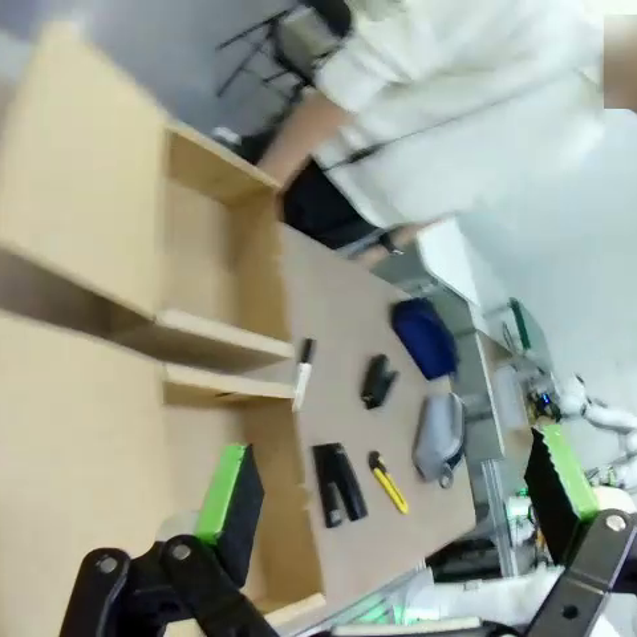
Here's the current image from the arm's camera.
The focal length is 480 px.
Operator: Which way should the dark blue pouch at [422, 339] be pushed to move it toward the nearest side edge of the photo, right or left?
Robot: right
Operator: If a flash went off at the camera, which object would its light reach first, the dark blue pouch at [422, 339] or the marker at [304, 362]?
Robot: the marker
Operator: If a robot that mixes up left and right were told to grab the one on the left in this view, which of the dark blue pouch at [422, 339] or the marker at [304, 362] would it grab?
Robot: the dark blue pouch
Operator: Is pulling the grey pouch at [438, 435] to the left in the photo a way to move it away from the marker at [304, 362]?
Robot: no
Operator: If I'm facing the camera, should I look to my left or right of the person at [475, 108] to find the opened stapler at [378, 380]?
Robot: right
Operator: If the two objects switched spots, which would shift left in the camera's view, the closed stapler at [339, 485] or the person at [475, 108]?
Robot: the person
